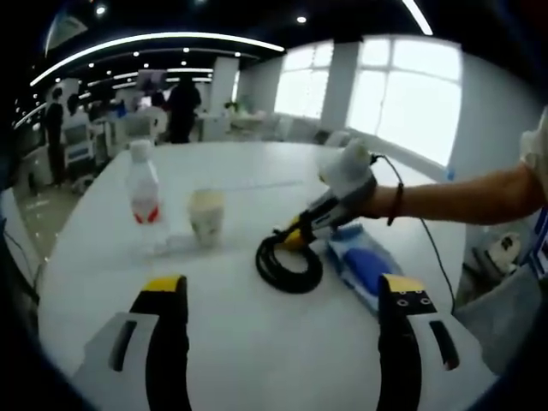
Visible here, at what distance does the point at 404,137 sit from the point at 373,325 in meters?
2.494

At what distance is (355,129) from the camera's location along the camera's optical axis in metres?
2.510

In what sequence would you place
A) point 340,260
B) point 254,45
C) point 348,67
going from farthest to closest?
point 254,45, point 348,67, point 340,260

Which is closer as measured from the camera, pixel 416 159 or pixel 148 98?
pixel 416 159

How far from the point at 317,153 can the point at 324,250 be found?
826 millimetres

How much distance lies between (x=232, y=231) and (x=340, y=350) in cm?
27.1

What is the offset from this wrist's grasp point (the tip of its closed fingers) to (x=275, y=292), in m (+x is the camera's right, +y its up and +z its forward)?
(-0.006, -0.077, 0.107)

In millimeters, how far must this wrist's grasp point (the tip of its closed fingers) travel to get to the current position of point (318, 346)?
137

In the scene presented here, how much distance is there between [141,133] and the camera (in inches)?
64.23

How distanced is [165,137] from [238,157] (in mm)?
2109

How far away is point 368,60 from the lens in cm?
198.1

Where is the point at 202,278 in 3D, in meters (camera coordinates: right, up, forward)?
(-0.113, -0.112, 0.227)

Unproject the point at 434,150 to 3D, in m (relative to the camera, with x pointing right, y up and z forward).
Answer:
(1.872, 0.619, 1.578)

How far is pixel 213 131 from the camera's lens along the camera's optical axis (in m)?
2.722

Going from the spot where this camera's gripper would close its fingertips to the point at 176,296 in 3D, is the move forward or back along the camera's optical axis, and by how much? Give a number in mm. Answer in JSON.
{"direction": "back", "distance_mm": 51}

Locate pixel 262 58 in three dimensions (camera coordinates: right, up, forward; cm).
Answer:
(-56.0, 415.0, 411.2)

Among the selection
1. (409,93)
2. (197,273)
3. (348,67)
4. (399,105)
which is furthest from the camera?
(348,67)

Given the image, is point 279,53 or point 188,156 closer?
point 188,156

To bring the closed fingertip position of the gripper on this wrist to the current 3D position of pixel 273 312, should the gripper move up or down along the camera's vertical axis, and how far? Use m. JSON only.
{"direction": "down", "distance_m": 0.092}

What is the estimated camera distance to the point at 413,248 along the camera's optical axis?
358 mm

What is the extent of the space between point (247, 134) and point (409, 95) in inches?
101.23

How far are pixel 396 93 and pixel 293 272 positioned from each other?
8.927 feet

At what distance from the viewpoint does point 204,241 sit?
27.5 centimetres

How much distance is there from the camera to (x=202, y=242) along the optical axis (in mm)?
277

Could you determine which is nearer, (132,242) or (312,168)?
(132,242)

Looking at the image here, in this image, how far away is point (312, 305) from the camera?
0.718 ft

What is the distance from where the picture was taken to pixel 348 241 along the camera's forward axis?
0.339 m
